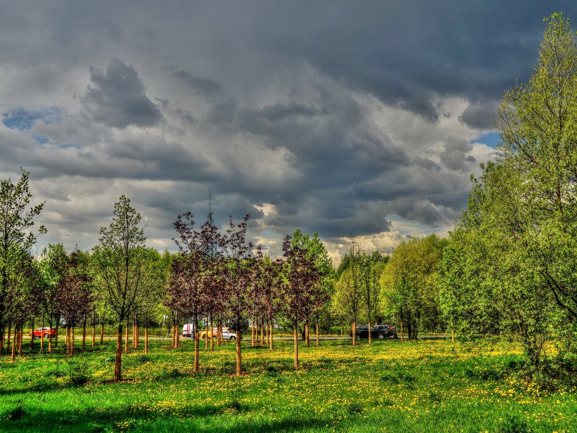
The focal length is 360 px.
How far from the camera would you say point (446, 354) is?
31041 millimetres

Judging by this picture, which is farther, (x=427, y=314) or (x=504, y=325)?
(x=427, y=314)

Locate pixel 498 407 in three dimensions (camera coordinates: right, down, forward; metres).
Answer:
(7.21, 6.57, 12.02)

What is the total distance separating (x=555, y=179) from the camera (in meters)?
15.0

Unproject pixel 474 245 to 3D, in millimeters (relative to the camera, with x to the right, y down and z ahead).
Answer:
(11555, 1847, 21818)

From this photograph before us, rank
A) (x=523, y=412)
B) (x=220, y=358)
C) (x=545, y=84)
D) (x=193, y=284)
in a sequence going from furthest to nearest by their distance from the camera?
(x=220, y=358)
(x=193, y=284)
(x=545, y=84)
(x=523, y=412)

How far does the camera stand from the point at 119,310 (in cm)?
2234

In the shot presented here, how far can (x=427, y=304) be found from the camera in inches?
2051

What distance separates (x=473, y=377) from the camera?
19.4 m

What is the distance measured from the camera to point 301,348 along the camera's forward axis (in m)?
42.6

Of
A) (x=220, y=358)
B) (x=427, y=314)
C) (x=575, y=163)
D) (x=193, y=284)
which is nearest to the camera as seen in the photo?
(x=575, y=163)

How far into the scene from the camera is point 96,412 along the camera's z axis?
44.7 ft

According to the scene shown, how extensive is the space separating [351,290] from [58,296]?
3508cm

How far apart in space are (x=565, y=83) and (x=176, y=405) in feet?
76.2

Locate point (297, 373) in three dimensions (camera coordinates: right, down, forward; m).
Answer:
(0.61, 9.80, 22.59)

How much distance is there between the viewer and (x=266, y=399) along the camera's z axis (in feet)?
50.7

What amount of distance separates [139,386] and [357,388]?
1154cm

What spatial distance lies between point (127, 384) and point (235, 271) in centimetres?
863

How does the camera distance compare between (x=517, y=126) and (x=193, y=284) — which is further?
(x=193, y=284)

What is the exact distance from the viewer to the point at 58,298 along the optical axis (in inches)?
1634

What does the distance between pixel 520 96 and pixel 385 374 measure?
55.3ft

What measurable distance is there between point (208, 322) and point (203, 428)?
18547mm
